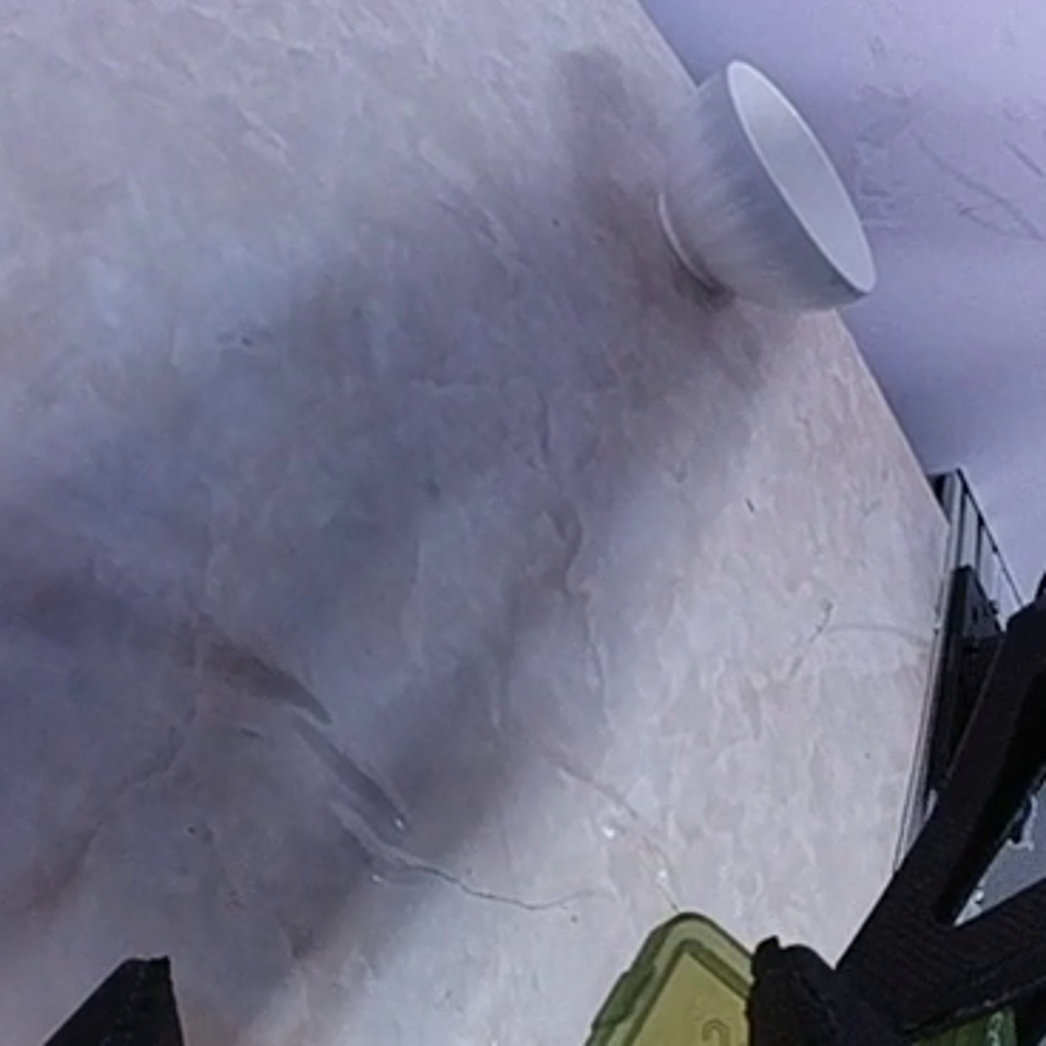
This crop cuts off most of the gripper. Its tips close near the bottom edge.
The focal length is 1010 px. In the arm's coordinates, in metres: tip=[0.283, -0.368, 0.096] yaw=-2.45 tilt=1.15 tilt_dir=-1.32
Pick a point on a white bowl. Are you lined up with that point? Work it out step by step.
White bowl: pixel (754, 208)
Going straight down, the gripper lands at: (102, 1000)
Error right in the picture ~ 0.198 m
Error up in the picture ~ 0.284 m
Picture right, in the arm's axes = (cos(yaw), sin(yaw)) = (cos(-2.45), sin(-2.45)) = (-0.770, -0.638)
Picture up, in the arm's axes = (-sin(yaw), cos(yaw)) = (0.638, -0.770)
Move = error right * picture right + error up * picture up = 0.198 * (-0.770, -0.638) + 0.284 * (0.638, -0.770) = (0.029, -0.345) m
Target = tip + move = (0.283, -0.368) + (0.029, -0.345) = (0.312, -0.713) m
Length of the move = sqrt(0.029**2 + (-0.345)**2) = 0.346 m
Lined up (within 0.02 m)? 0.346 >= 0.02, so no
